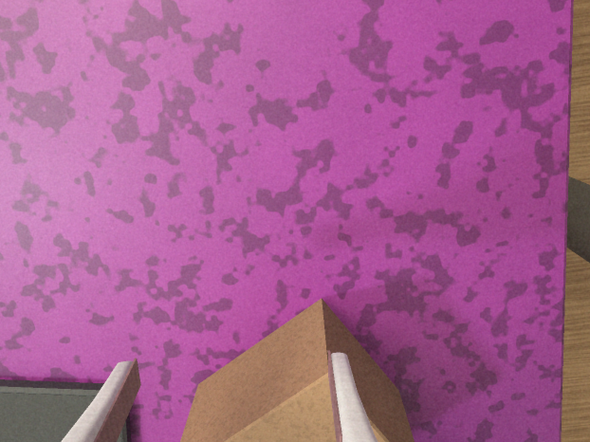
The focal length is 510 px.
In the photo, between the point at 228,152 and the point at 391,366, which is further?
the point at 391,366

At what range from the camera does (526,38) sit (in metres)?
0.185

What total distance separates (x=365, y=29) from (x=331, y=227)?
76 millimetres

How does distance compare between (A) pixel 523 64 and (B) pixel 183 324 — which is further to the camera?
(B) pixel 183 324

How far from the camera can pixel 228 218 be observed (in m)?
0.206

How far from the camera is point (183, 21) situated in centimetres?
18.4

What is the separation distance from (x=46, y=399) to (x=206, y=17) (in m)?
0.175

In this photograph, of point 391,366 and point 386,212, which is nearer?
point 386,212

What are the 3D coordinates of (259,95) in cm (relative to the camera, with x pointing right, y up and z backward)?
(-1.3, 4.7, -19.2)

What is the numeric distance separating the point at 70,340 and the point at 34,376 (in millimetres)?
26

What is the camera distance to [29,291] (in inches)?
8.52

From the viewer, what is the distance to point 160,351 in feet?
0.737

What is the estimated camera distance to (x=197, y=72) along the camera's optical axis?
0.622 feet

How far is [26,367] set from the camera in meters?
0.228

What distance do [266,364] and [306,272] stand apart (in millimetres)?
41

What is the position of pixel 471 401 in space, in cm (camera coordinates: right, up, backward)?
(8.1, -8.3, -23.1)

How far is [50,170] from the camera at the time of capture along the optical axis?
201 millimetres

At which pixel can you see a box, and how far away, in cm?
(292, 393), 16.8 cm
